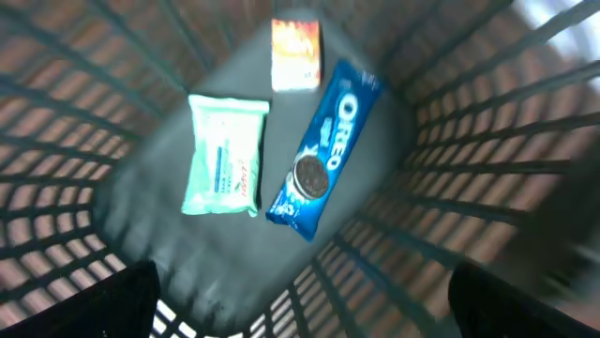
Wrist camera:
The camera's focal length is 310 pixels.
Aligning the claw with the small orange box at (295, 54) in the tool frame takes 0.3 in to the left and 1.4 in up.
The distance separating the mint-green wipes packet from the fingertips is 10.2 in.
To line up with the blue Oreo pack, the gripper must shift right.
The approach-axis offset between the TCP and the blue Oreo pack is 9.9 in.
The fingertips would draw level with the small orange box after a forward move of 12.0 in.
